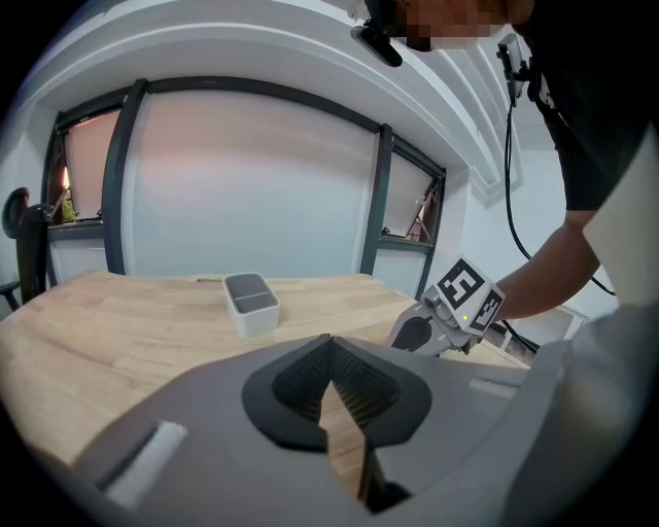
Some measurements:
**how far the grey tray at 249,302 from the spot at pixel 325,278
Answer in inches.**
Close to 15.6 inches.

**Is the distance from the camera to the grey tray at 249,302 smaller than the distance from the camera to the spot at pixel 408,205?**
yes

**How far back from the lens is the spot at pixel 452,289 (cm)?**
16.9 centimetres from the camera.

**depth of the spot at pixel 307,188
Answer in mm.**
Looks like 924 millimetres.

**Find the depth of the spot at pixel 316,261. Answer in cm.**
Approximately 109.7 centimetres.

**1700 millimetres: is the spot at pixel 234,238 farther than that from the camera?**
no

